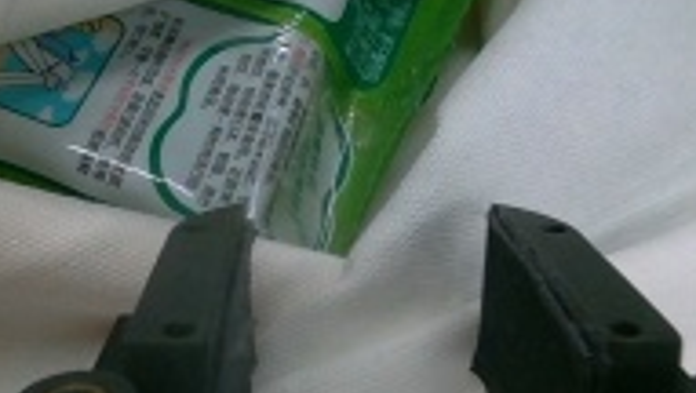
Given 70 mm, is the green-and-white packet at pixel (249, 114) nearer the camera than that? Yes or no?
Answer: No.
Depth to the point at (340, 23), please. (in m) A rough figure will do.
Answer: ~0.16 m.
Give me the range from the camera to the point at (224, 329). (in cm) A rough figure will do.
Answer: ~8 cm.
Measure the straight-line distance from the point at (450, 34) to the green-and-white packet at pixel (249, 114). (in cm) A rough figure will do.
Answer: ~5 cm.
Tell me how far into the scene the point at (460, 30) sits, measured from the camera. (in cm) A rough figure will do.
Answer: ~17 cm.
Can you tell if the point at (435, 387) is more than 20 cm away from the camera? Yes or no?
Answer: No.
